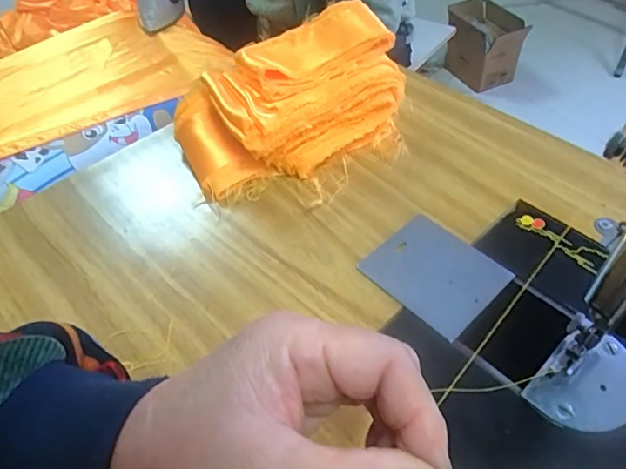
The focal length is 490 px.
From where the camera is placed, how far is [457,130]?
38.5 cm

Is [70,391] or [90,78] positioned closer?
[70,391]

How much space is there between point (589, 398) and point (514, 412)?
0.038m

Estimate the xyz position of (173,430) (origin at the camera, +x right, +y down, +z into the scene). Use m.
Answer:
(-0.040, 0.057, 0.143)

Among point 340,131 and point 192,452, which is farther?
point 340,131

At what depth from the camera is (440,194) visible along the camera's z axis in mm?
344

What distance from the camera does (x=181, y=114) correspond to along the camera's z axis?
14.69 inches

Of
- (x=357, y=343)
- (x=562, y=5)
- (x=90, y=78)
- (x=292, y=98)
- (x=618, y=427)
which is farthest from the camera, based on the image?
(x=562, y=5)

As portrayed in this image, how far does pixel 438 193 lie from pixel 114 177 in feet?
0.791

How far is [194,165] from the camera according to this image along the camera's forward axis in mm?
368

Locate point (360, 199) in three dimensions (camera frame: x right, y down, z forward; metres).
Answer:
(0.033, -0.025, 0.343)

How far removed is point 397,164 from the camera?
1.175ft

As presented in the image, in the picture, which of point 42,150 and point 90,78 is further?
point 90,78

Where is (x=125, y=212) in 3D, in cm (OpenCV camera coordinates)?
(-13.3, -1.6, 34.6)

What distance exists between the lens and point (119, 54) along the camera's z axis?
3.614ft

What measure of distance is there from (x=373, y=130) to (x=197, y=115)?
13.4 centimetres

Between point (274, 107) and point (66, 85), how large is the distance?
87.8 cm

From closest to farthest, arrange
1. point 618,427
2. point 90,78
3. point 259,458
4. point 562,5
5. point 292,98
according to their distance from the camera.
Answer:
point 259,458
point 618,427
point 292,98
point 90,78
point 562,5

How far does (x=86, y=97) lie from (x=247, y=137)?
79.9 centimetres

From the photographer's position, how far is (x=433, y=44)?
144.1 cm

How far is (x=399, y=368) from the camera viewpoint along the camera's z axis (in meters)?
0.154

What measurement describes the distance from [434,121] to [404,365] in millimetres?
283

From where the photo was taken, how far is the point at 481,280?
11.50 inches
